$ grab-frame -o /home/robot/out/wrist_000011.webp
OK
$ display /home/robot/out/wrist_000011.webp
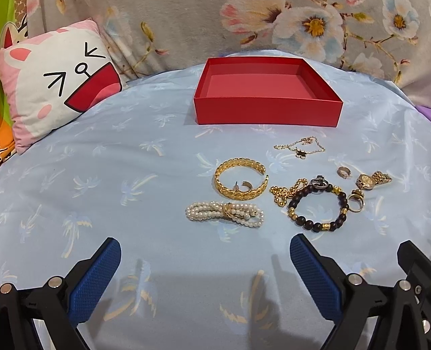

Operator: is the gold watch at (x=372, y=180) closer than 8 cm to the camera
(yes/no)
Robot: no
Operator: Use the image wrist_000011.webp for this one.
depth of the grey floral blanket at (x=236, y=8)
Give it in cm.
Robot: Around 41.4 cm.
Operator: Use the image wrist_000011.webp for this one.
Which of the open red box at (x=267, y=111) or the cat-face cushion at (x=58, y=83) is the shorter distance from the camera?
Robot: It's the open red box.
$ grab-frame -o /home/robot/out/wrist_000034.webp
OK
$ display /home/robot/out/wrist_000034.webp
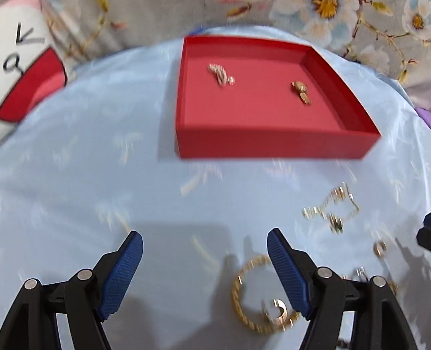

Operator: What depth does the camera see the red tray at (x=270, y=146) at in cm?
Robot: Roughly 20.0 cm.
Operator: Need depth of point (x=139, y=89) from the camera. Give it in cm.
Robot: Point (x=139, y=89) sits about 29.4 cm away.
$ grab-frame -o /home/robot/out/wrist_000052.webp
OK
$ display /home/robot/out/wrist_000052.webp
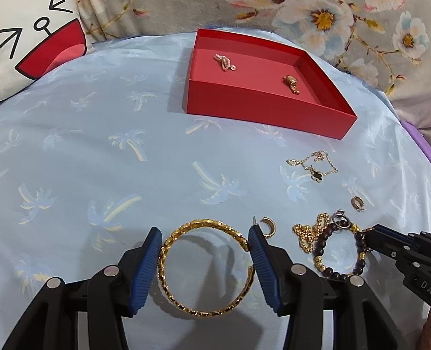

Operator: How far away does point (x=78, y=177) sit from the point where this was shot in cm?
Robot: It's roughly 15.5 cm from the lens.
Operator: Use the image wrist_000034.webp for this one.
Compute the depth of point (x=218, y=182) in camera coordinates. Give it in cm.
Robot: The camera is 19.5 cm from point (x=218, y=182).
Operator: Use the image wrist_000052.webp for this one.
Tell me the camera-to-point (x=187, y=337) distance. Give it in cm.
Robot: Estimated at 9.4 cm.
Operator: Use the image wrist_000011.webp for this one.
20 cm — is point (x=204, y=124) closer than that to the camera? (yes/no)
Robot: no
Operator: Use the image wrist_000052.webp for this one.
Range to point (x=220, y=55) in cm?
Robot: Point (x=220, y=55) sits about 37.1 cm away.
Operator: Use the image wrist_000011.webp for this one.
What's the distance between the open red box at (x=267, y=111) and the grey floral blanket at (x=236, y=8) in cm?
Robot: Somewhere around 36.0 cm.
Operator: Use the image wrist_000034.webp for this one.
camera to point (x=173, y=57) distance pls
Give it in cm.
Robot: About 34.5 cm from the camera.
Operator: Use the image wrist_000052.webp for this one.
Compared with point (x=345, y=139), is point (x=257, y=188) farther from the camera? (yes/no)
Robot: no
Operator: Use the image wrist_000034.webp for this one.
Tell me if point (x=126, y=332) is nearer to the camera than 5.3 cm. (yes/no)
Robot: no
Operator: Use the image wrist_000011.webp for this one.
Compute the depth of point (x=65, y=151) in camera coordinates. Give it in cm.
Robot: Somewhere near 30.4 cm.
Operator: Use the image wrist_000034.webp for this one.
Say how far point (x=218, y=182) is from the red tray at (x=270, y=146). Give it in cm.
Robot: About 6.3 cm, straight-line.
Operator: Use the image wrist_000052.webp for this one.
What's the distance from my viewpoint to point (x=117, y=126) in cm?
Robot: That's 21.0 cm.
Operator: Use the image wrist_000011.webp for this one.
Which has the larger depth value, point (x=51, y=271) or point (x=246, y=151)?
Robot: Point (x=246, y=151), by depth.
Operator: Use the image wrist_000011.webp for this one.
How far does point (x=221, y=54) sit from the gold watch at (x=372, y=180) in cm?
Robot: Somewhere around 52.2 cm.
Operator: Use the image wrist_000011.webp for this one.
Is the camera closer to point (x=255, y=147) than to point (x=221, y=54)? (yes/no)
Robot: yes
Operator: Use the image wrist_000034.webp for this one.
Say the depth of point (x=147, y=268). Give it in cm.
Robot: Its depth is about 13.8 cm.
